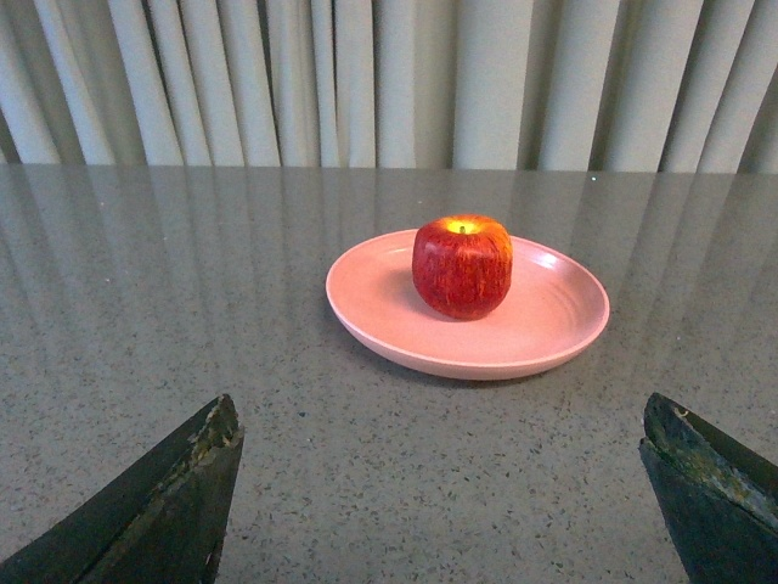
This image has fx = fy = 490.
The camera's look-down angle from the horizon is 29°.
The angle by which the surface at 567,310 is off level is 26°.
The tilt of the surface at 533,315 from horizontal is 5°.
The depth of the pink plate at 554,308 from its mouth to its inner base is 0.023m.
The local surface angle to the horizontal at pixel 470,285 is 87°.
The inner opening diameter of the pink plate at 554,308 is 0.185m.
